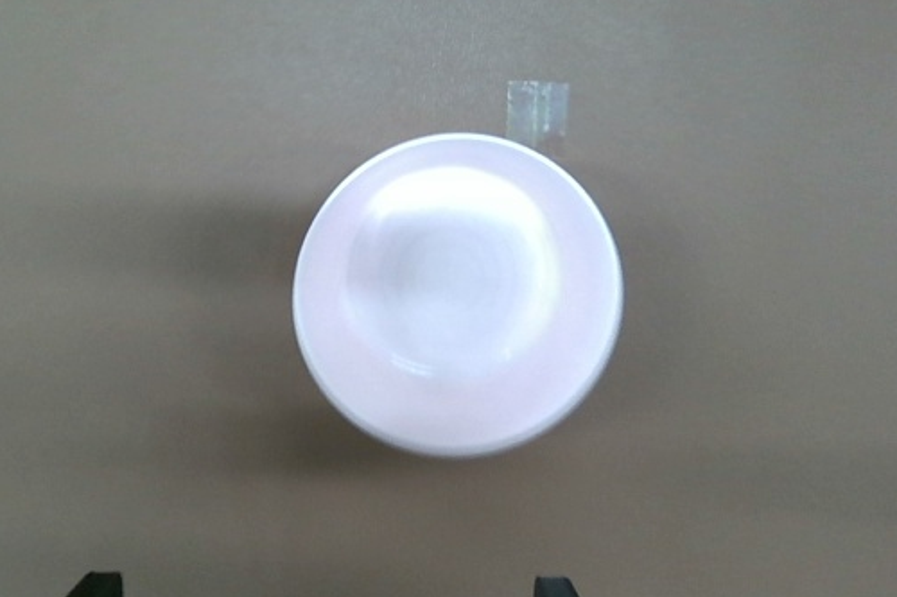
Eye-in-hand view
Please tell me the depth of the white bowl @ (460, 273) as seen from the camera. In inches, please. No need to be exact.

11 in

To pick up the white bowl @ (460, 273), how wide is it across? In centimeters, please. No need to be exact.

13 cm

